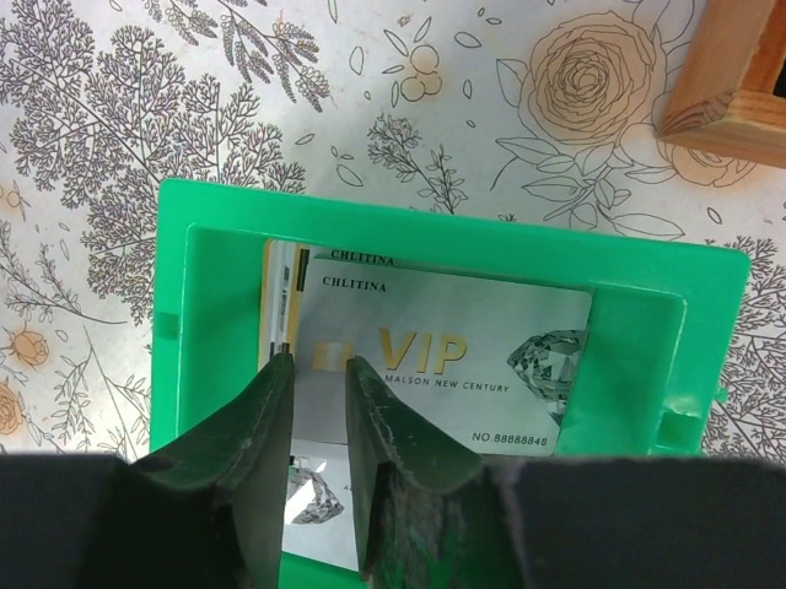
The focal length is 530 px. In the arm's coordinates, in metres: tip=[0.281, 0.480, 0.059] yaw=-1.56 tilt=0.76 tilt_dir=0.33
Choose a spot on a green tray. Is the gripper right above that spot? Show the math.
Green tray: pixel (666, 287)
Where the gripper would land: (320, 364)
Offset right in the image ≈ 0.076 m
Offset up in the image ≈ 0.028 m
Image right, in the arm's axes = (cos(yaw), sin(yaw)) = (cos(-1.56), sin(-1.56)) = (0.011, -1.000)
Image up, in the arm's axes = (-sin(yaw), cos(yaw)) = (1.000, 0.011)
Move = offset right · image right + offset up · image up = 0.076 · (0.011, -1.000) + 0.028 · (1.000, 0.011) = (0.029, -0.076) m
New position = tip + move = (0.281, 0.480) + (0.029, -0.076) = (0.310, 0.404) m
Distance to move = √(0.029² + (-0.076)²) = 0.081 m
Lined up (within 0.02 m)? 0.081 ≥ 0.02, so no
